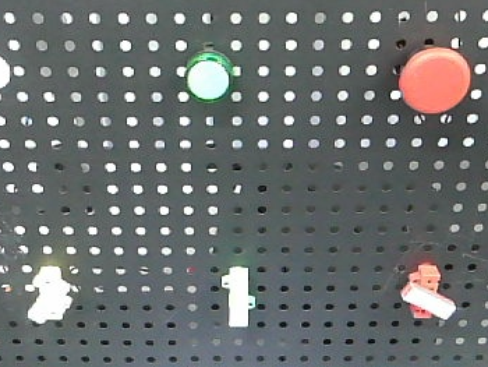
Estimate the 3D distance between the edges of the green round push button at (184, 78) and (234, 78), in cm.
3.0
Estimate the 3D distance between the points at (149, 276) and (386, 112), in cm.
19.2
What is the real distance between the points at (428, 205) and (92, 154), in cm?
21.5
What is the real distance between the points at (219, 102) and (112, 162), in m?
0.078
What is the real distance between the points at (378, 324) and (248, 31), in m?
0.229
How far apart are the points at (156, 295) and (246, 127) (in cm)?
13.9
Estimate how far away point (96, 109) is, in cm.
40.8
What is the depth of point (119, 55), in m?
0.394
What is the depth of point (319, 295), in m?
0.473
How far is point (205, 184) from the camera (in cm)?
43.4
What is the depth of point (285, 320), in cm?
48.1
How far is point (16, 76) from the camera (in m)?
0.400
